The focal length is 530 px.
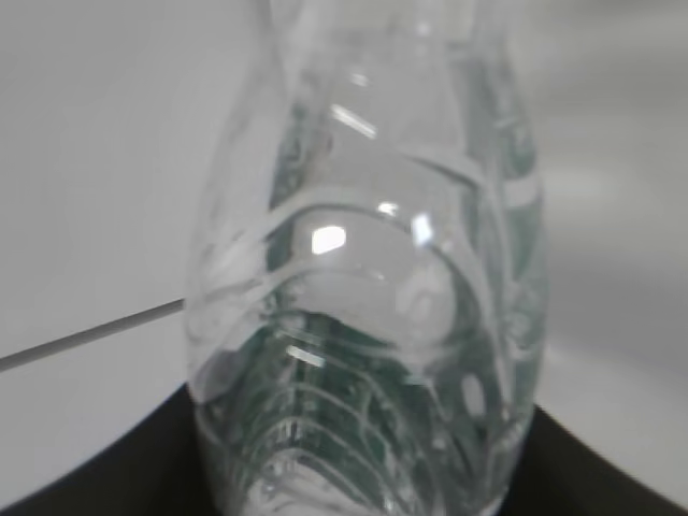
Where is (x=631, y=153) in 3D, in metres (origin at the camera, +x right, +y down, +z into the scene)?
(0.118, -0.036, 0.219)

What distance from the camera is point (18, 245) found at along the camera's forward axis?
12.02 inches

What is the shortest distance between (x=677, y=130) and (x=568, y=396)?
14.3cm

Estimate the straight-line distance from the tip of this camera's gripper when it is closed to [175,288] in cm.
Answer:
26.4

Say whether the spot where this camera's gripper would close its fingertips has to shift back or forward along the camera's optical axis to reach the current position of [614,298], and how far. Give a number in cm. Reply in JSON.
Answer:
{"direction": "forward", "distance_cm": 12.1}

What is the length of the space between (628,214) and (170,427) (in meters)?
0.21

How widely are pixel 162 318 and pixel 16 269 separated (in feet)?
0.30

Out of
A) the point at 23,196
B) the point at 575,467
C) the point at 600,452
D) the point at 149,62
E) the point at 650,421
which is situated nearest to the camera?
the point at 575,467

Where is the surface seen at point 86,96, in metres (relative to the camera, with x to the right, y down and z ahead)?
(-0.155, -0.087, 0.320)

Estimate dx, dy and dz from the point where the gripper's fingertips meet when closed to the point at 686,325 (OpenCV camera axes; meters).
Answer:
(0.137, 0.003, 0.097)

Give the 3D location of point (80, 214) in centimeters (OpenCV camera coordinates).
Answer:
(-16.0, -1.6, 32.2)

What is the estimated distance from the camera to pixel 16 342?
12.14 inches

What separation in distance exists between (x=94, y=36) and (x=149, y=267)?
145mm

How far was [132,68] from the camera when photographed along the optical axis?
1.096 feet

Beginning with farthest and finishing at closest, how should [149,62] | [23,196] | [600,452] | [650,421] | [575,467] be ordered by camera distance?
[149,62] > [23,196] > [600,452] > [650,421] > [575,467]

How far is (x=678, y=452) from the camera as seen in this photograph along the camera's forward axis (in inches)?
9.19

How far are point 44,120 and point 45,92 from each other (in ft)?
0.05

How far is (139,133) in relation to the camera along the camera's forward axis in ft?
1.11

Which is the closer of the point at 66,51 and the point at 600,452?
the point at 600,452

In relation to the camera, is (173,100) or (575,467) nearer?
(575,467)

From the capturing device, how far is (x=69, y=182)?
1.043ft

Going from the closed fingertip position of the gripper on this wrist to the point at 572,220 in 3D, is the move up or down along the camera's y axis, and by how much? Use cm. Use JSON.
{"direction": "up", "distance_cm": 4.1}

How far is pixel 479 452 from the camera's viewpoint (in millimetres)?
102

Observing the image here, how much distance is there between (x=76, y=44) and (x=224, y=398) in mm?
292

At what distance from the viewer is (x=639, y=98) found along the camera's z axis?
0.693 feet

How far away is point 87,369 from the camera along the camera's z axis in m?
0.33

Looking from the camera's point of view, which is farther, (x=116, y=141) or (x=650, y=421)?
(x=116, y=141)
